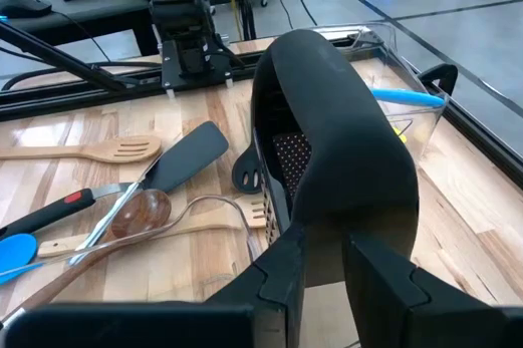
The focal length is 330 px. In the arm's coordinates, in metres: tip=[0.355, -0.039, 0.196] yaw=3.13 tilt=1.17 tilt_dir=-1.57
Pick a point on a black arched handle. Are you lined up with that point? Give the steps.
Black arched handle: pixel (333, 130)
Spot straight below the gripper: (323, 277)
Offset right in the image ≈ 0.004 m
Offset up in the image ≈ 0.021 m
Image right, in the arm's axes = (cos(yaw), sin(yaw)) = (cos(3.13), sin(3.13)) = (-1.000, 0.012)
Image up, in the arm's axes = (-sin(yaw), cos(yaw)) = (-0.012, -1.000)
Move = offset right × image right + offset up × image up = 0.004 × (-1.000, 0.012) + 0.021 × (-0.012, -1.000) = (-0.004, -0.021) m
Target = tip + move = (0.355, -0.039) + (-0.004, -0.021) = (0.351, -0.060) m
Distance to move = √((-0.004)² + (-0.021)²) = 0.021 m
Lined up (within 0.02 m)? 0.021 ≥ 0.02, so no
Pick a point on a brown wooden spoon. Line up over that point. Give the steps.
Brown wooden spoon: pixel (143, 213)
Spot straight below the gripper: (323, 277)
Offset right in the image ≈ -0.185 m
Offset up in the image ≈ 0.172 m
Image right, in the arm's axes = (cos(yaw), sin(yaw)) = (cos(3.13), sin(3.13)) = (-1.000, 0.012)
Image up, in the arm's axes = (-sin(yaw), cos(yaw)) = (-0.012, -1.000)
Move = offset right × image right + offset up × image up = -0.185 × (-1.000, 0.012) + 0.172 × (-0.012, -1.000) = (0.183, -0.174) m
Target = tip + move = (0.355, -0.039) + (0.183, -0.174) = (0.538, -0.213) m
Distance to move = √(0.183² + (-0.174)²) = 0.253 m
Already lined up (within 0.02 m)? 0.253 ≥ 0.02, so no
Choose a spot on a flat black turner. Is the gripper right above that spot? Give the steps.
Flat black turner: pixel (188, 155)
Spot straight below the gripper: (323, 277)
Offset right in the image ≈ -0.154 m
Offset up in the image ≈ 0.264 m
Image right, in the arm's axes = (cos(yaw), sin(yaw)) = (cos(3.13), sin(3.13)) = (-1.000, 0.012)
Image up, in the arm's axes = (-sin(yaw), cos(yaw)) = (-0.012, -1.000)
Move = offset right × image right + offset up × image up = -0.154 × (-1.000, 0.012) + 0.264 × (-0.012, -1.000) = (0.151, -0.266) m
Target = tip + move = (0.355, -0.039) + (0.151, -0.266) = (0.506, -0.305) m
Distance to move = √(0.151² + (-0.266)²) = 0.306 m
Lined up (within 0.02 m)? 0.306 ≥ 0.02, so no
